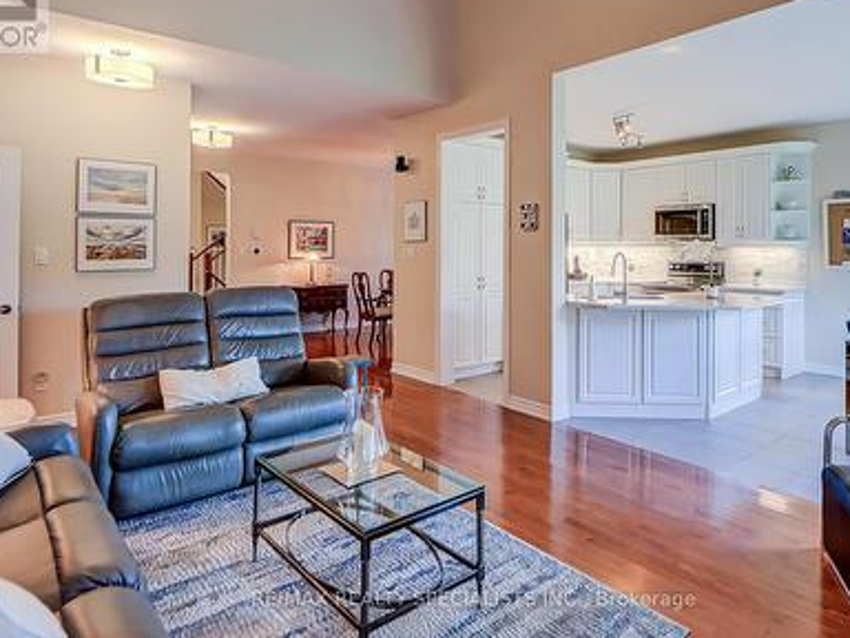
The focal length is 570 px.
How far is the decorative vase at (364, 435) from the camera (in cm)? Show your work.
Edges: (380, 389), (346, 484)
True size ~ 41.2 cm
Apparent size = sqrt((380 - 346)**2 + (484 - 389)**2) = 101 px
Depth = focal length * true size / apparent size = 570 * 41.2 / 101 = 232.5 cm
